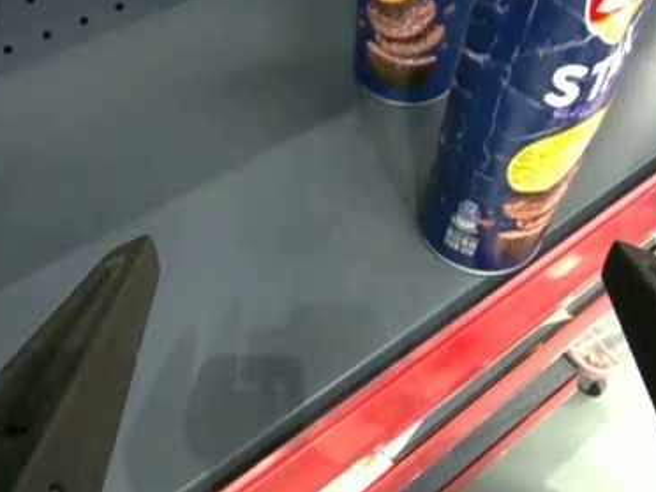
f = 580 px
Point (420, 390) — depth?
27.6 centimetres
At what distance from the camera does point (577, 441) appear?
118.1 centimetres
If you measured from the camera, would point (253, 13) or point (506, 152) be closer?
point (506, 152)
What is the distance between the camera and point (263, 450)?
24.0 centimetres
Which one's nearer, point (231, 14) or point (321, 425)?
point (321, 425)
